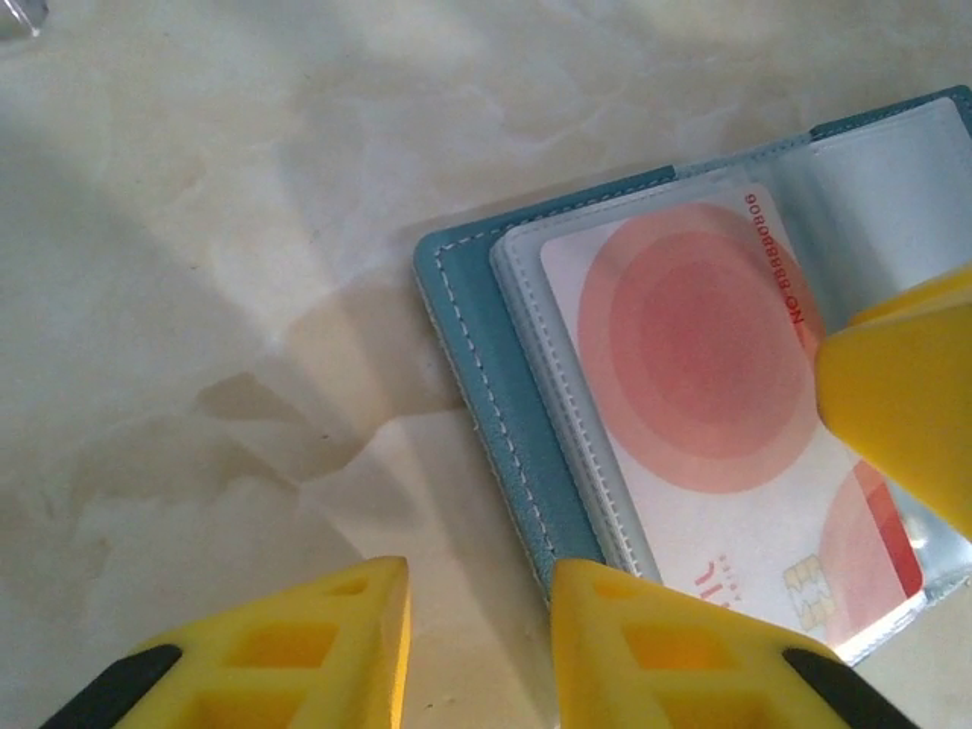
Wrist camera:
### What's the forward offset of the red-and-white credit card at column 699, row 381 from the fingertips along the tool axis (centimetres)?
2.6

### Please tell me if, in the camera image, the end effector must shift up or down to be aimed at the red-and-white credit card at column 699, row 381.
up

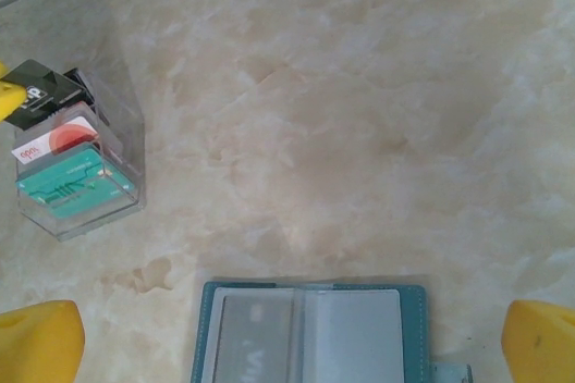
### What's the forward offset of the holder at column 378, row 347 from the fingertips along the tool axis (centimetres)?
10.5

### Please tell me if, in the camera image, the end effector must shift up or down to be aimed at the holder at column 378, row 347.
down

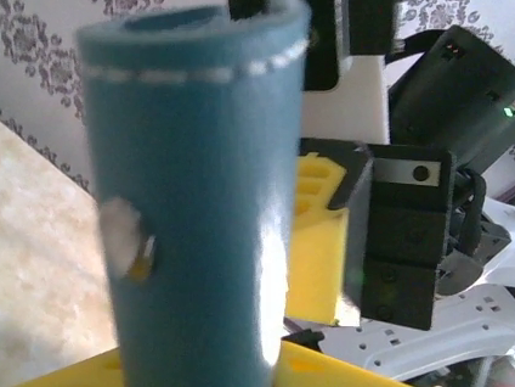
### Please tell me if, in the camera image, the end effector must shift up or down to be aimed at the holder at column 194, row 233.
up

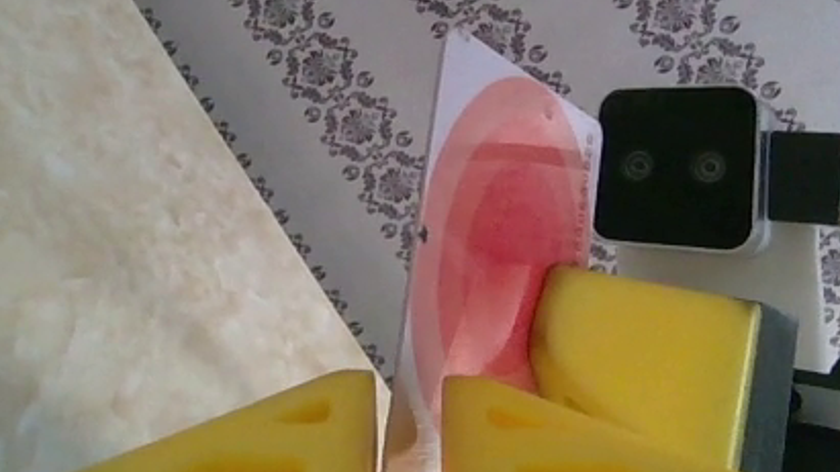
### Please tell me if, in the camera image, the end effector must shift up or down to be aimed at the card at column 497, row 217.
up

